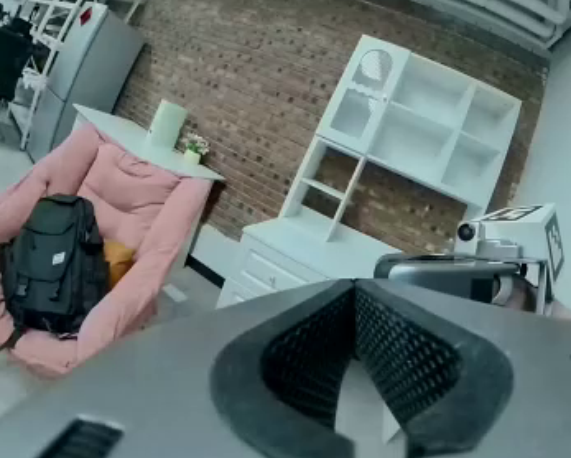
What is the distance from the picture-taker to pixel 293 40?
4.892 ft

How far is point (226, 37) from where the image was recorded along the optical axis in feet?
5.522

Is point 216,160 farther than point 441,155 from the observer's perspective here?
Yes

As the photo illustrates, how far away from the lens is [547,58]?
2.717 ft

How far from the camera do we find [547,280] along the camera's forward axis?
0.386ft

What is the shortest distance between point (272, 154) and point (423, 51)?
4.214ft

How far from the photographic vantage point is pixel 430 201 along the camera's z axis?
1352 mm

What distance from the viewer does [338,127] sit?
47.29 inches

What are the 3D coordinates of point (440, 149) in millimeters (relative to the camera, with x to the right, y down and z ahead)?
(844, -413, 1133)

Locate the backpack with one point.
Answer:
(48, 259)

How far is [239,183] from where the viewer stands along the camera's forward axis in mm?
1801

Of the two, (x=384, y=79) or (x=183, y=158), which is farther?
(x=183, y=158)

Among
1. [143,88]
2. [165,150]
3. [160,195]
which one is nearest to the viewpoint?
[160,195]

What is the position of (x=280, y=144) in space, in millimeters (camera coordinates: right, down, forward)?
(-50, -567, 1646)

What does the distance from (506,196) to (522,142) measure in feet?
1.314

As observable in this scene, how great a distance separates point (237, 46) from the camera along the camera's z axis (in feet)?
5.438

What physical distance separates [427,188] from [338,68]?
40.24 inches

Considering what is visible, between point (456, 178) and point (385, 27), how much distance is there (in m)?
1.191
